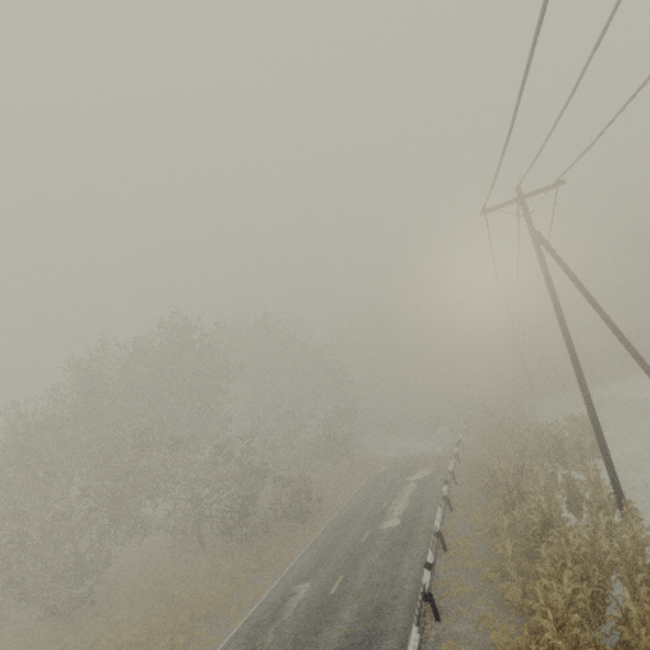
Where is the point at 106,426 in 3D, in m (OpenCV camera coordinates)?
(-12.59, 6.04, 28.97)

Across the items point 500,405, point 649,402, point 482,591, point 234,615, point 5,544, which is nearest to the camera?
point 482,591

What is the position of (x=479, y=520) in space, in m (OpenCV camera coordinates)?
(6.61, 8.39, 19.79)

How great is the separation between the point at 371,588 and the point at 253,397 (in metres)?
32.3

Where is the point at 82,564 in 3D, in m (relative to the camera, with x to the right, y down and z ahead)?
(-13.73, 13.77, 28.05)

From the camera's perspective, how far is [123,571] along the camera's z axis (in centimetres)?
3331

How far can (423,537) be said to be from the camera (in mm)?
20448

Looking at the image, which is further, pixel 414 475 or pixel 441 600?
pixel 414 475

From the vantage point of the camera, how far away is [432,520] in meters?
22.3

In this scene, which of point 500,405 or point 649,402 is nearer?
point 649,402

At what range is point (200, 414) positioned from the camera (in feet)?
111

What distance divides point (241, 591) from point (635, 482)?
18.2m

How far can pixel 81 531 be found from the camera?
1015 inches

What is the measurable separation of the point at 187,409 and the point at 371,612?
76.1ft

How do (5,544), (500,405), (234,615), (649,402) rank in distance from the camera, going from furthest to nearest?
(500,405) → (649,402) → (5,544) → (234,615)

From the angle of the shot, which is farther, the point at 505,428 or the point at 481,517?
the point at 505,428

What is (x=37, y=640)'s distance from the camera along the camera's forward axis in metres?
24.7

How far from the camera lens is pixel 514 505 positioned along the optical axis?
18.8m

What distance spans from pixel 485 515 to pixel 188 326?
21.0 meters

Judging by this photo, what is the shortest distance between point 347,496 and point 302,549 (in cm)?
986

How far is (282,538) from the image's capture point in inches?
1097
